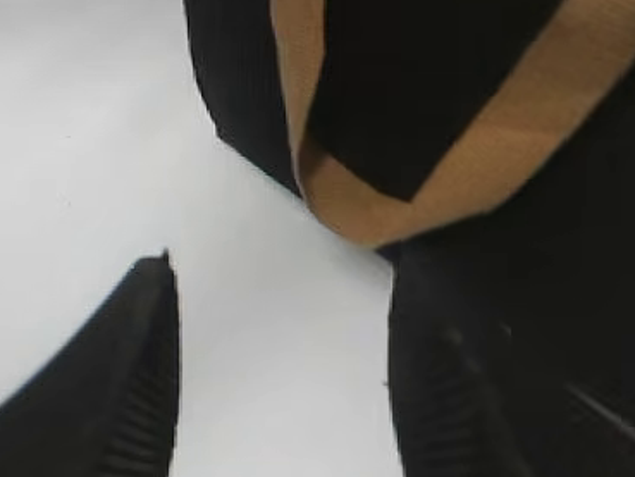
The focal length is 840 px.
Using depth, how far is the surface at [623, 123] from the surface at [499, 31]? No need to be exact. -> 42 mm
How much deeper does the surface at [517, 314] sit in the image than the surface at [415, 474]? No need to be exact. -> 197 mm
Report the depth value at the surface at [554, 455]. No need to be exact. -> 76 mm
Does the surface at [479, 117] sit beyond the 120 mm mark from the camera? -> yes
Depth of the surface at [623, 123] from the viewer? No need to be exact. -> 227 mm
Distance from the surface at [479, 117] to the surface at [517, 314]? No need to be exact. -> 82 mm
